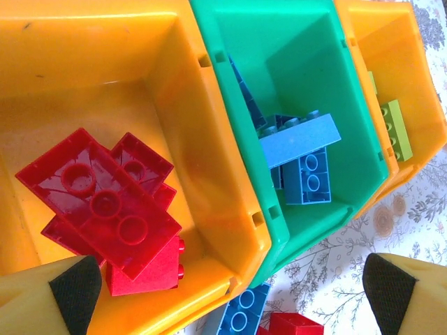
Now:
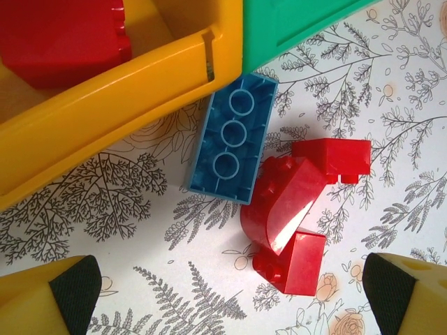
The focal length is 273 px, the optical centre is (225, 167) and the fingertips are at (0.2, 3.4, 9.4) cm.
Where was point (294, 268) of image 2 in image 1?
out of view
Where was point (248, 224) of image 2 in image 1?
out of view
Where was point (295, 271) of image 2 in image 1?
out of view
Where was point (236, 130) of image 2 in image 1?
[240, 318]
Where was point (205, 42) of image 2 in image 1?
[230, 282]
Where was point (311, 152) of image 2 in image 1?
[285, 331]
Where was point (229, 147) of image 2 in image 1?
[235, 331]
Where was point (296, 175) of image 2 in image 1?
out of view
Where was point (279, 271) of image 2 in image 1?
out of view
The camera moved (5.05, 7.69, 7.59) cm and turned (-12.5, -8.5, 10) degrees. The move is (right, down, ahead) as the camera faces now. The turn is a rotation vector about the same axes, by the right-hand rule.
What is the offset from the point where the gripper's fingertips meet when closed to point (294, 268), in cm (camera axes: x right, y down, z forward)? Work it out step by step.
Same point in image 1: out of view, so can't triangulate
Depth ≈ 13.4 cm
Right of the camera = (x − centre x) × depth / focal length = (294 − 225) × 13.4 / 273 = 3.4 cm
Down from the camera = (y − centre y) × depth / focal length = (268 − 167) × 13.4 / 273 = 5.0 cm
From the fingertips = (right, down, depth) − fingertips = (3.4, 5.0, 13.4) − (0.2, 3.4, 9.4) = (3.2, 1.6, 4.0) cm
If I closed now, would that point be between the fingertips? no
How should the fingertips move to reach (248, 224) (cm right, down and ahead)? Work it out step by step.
Same point in image 1: out of view, so can't triangulate
Depth ≈ 14.6 cm
Right of the camera = (x − centre x) × depth / focal length = (248 − 225) × 14.6 / 273 = 1.2 cm
Down from the camera = (y − centre y) × depth / focal length = (224 − 167) × 14.6 / 273 = 3.0 cm
From the fingertips = (right, down, depth) − fingertips = (1.2, 3.0, 14.6) − (0.2, 3.4, 9.4) = (1.0, -0.4, 5.2) cm
If I closed now, would that point be between the fingertips? no
